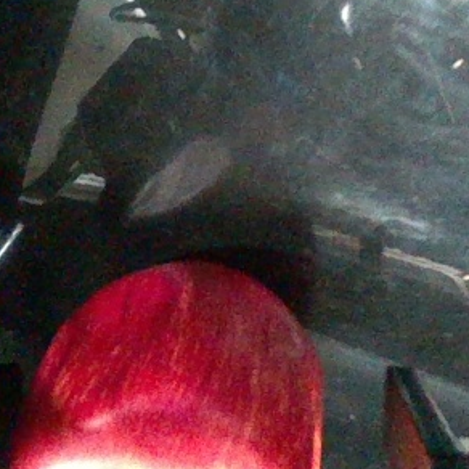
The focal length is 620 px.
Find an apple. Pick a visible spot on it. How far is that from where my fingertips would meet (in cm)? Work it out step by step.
Where the fingertips would meet: at (203, 401), depth ≈ 16.4 cm
Apple: at (171, 423), depth ≈ 11.4 cm
Forward = object depth - fingertip depth = 11.4 - 16.4 = -5.0 cm
Right of the fingertips ≈ -0.3 cm
Down from the fingertips ≈ -1.5 cm
Straight-line distance = sqrt(forward^2 + right^2 + down^2) = sqrt((-5.0)^2 + (-0.3)^2 + (-1.5)^2) = 5.2 cm
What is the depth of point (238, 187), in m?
0.16
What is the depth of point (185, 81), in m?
0.15
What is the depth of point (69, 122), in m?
0.16
